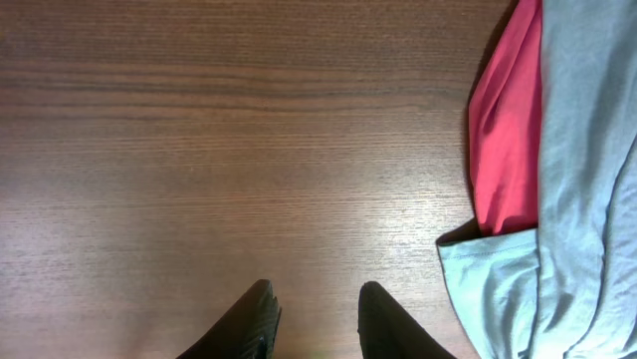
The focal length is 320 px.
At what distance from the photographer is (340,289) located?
29.9 centimetres

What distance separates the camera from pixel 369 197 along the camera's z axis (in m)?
0.26

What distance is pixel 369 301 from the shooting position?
0.08 meters

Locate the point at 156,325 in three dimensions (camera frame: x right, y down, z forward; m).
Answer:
(-0.148, 0.137, 0.299)

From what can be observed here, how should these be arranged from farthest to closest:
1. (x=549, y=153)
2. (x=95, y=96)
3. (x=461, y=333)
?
1. (x=461, y=333)
2. (x=549, y=153)
3. (x=95, y=96)

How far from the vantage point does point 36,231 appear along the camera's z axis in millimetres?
251

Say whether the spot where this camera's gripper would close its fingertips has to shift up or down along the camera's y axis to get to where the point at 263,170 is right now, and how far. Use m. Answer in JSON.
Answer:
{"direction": "up", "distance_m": 0.041}

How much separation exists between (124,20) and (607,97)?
322 mm

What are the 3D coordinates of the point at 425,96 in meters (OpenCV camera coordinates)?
(0.079, -0.060, 0.233)

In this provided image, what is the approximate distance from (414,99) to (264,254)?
174 mm

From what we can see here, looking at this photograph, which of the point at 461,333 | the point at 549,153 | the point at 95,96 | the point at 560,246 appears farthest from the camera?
the point at 461,333

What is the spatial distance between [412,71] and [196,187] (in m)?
0.18

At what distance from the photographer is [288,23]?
8.15 inches

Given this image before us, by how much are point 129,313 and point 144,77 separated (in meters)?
0.21

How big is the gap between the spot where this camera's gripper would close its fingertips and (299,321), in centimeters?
24.0

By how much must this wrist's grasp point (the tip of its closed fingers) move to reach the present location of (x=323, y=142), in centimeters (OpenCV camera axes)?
(0.6, -6.2, 14.6)

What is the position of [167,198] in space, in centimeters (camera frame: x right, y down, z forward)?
(-11.4, 1.6, 24.9)

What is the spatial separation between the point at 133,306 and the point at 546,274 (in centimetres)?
36.4

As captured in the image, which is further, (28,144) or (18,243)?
(18,243)

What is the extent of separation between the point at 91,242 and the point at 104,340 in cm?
11.1

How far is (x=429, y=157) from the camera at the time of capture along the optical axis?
25.3cm

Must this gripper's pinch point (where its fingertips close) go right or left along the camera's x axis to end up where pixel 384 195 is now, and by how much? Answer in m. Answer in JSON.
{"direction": "right", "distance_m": 0.056}

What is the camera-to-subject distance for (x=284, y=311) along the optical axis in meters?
0.30

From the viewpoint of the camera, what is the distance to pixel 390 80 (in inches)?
8.91

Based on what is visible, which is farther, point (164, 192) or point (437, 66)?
point (164, 192)

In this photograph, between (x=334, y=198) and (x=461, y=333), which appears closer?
(x=334, y=198)

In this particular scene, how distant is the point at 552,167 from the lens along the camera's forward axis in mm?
242
